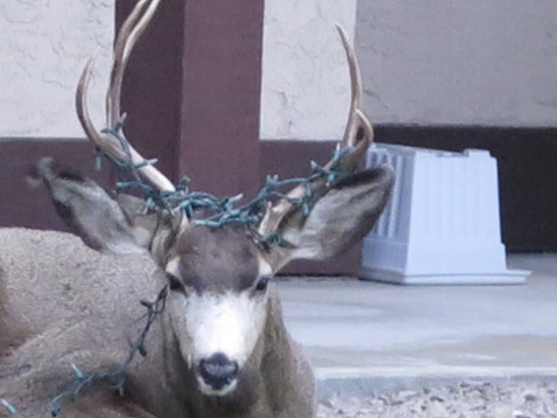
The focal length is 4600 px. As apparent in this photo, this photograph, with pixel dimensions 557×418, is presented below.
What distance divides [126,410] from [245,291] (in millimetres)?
1215

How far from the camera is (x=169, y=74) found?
18311mm

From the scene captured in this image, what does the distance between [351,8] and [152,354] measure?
9.08 meters

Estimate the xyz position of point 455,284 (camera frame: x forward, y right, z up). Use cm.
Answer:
(2311, 89, -38)

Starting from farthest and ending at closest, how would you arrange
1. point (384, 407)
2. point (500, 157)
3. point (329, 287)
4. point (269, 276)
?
point (500, 157) > point (329, 287) > point (384, 407) > point (269, 276)

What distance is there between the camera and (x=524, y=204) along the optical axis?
87.4ft

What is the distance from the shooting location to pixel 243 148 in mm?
18172

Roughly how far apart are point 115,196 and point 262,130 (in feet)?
29.9

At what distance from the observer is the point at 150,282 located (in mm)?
15154

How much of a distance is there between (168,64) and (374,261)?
516 cm

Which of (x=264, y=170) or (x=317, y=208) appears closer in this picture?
(x=317, y=208)

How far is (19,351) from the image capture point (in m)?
14.9

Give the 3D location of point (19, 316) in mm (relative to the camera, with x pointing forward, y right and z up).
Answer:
(15073, -847, -351)

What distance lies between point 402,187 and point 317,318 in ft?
11.6

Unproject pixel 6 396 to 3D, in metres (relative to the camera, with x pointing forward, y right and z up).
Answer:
(14.65, -0.87, -0.60)

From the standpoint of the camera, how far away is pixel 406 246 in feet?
75.7

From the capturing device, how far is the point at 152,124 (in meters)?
18.2

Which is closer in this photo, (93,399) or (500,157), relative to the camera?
(93,399)

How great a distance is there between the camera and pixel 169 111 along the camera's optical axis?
1815 centimetres

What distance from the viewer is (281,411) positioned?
14.0m

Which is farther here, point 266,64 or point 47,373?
point 266,64

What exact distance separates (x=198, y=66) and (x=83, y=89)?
4.17 m

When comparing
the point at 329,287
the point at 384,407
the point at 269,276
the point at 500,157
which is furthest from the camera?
the point at 500,157
